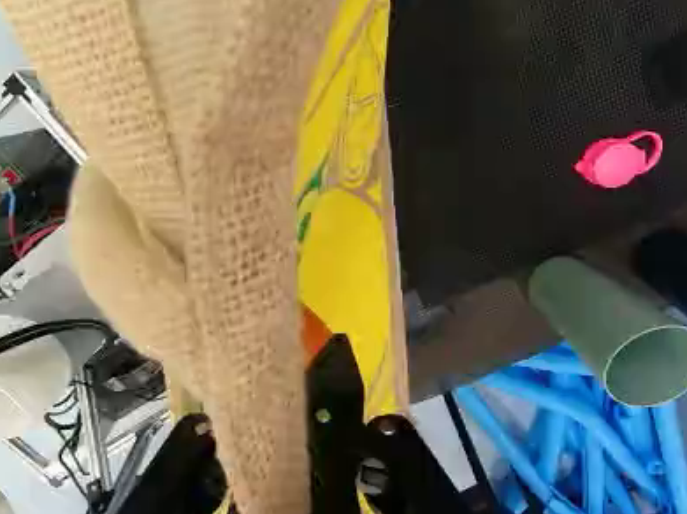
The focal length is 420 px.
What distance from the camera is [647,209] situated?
0.545m

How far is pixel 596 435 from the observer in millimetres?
1353

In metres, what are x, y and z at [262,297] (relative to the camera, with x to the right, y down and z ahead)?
(-0.015, 0.007, 0.075)

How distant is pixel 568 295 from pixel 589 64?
24.9 centimetres

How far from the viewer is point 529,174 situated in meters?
0.519

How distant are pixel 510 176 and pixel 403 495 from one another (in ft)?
1.544

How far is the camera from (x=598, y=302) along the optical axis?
0.459 meters

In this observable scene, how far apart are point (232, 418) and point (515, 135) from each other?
0.493 m

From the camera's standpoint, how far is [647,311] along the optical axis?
0.423 metres

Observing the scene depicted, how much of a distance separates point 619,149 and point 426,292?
0.263 metres

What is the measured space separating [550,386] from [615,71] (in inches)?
42.29

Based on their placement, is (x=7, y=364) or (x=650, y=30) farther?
(x=650, y=30)

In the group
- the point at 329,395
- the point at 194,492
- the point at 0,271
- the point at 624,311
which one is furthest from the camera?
the point at 0,271

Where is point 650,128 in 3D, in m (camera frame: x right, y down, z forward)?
(0.337, -0.143, 0.505)

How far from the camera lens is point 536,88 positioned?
0.479m

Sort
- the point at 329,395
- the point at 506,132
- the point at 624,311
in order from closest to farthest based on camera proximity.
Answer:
1. the point at 329,395
2. the point at 624,311
3. the point at 506,132

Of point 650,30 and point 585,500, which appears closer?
point 650,30

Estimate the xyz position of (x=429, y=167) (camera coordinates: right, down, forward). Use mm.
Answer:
(97, -105, 507)

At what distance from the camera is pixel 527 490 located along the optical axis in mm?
1461

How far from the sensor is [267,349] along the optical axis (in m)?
0.090

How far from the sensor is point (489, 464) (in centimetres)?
163.0

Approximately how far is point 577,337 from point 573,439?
1194mm

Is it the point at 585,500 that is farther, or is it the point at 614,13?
the point at 585,500
